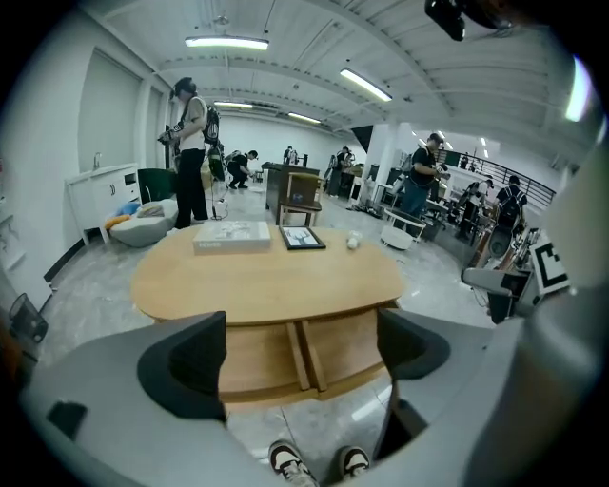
Query: Camera-to-surface at [382, 262] range (m)? A rough figure will do.
Result: That's 0.6 meters.
Query: Camera-to-surface at [186, 198] range (m)? A rough figure will do.
Result: That's 1.3 meters.
Query: Camera-to-surface at [436, 225] range (m)? A rough figure will do.
Result: That's 2.5 meters.
Query: Camera-to-surface at [312, 111] range (m)? A rough figure will do.
Result: That's 3.8 meters.
Query: Camera-to-surface at [349, 261] range (m)? A rough figure will do.
Result: That's 0.5 meters.
